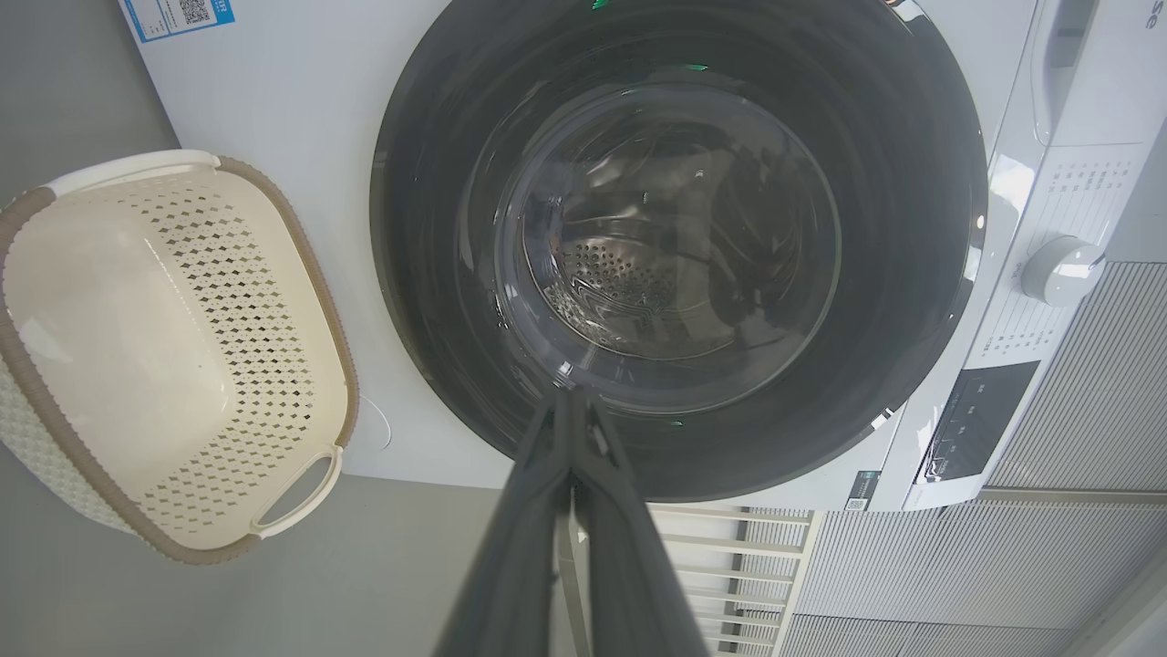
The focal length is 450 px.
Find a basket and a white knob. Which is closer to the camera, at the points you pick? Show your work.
Basket: pixel (180, 377), depth: about 40.6 cm
White knob: pixel (1063, 267), depth: about 30.9 cm
Depths: 30.9 < 40.6
Closer: white knob
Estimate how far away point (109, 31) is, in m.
0.335
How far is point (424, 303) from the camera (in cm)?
37.1
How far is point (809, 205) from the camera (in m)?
0.340
